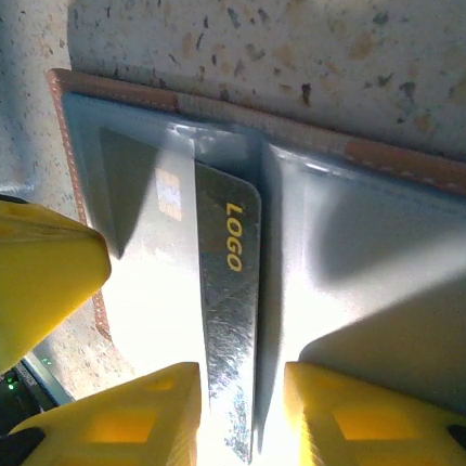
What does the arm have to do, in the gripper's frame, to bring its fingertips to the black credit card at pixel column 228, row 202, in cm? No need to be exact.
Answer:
0 cm left, 4 cm up, 1 cm forward
